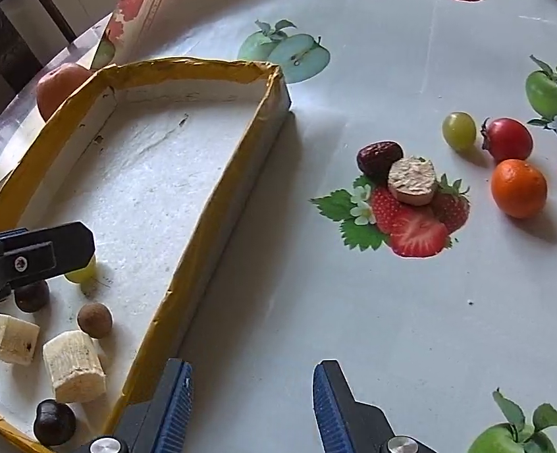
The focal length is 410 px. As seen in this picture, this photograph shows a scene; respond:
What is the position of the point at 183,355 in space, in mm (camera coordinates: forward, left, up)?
(210, 52, -70)

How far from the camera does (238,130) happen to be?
301mm

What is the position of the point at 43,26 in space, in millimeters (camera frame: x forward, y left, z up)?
(982, 699, 636)

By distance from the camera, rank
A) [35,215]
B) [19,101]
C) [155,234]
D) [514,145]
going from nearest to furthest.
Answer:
[514,145], [155,234], [35,215], [19,101]

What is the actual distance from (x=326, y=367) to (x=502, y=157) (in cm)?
19.4

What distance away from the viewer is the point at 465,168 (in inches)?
9.56

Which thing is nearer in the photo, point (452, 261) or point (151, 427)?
point (151, 427)

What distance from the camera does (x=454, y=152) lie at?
0.251 m

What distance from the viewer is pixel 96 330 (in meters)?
0.212

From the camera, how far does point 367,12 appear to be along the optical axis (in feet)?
1.088

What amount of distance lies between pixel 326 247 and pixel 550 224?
0.463 ft

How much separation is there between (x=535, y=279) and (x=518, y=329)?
0.108ft

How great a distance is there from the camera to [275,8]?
36.7 cm

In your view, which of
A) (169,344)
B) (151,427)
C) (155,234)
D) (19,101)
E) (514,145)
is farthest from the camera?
(19,101)

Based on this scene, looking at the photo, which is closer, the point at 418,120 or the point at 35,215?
the point at 418,120

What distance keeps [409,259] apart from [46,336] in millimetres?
236

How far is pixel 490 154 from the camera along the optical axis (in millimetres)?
236

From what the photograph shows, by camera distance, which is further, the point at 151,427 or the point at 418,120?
the point at 418,120

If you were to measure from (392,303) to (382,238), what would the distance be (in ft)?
0.135

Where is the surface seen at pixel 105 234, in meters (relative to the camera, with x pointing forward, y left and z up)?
(0.275, 0.125, -0.004)

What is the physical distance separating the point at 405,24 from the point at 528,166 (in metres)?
0.185

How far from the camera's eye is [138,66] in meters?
0.325

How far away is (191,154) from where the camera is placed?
300 mm
